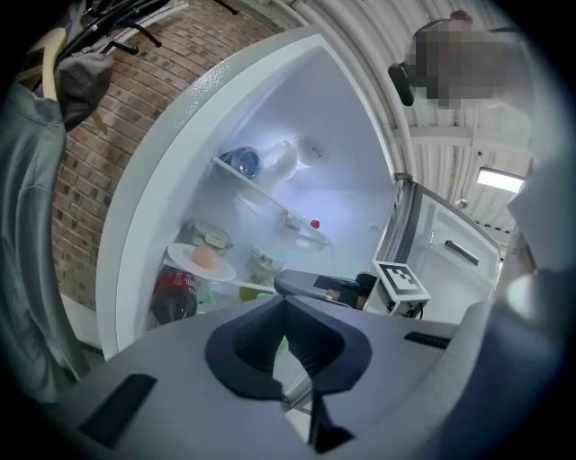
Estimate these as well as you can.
Operator: Relative to the camera, is the point at (159, 219) nearer than the point at (233, 205)? Return a boolean.
Robot: True
Operator: dist the point at (159, 219) to the point at (233, 205)?
Robot: 448 mm.
Operator: From this vantage point, how far off is the point at (337, 273)?
Robot: 385 mm.
Operator: Between the point at (327, 116) and the point at (348, 222), how far is it?
Robot: 313 mm.
Operator: What's the additional depth of the point at (247, 278) compared with the point at (348, 222)?
Robot: 64 mm.
Operator: does the camera sit more than 500 mm from the point at (327, 116)
Return a boolean.
Robot: False
Operator: What's the z-distance of the point at (282, 202) from the camera?
Robot: 628 mm.
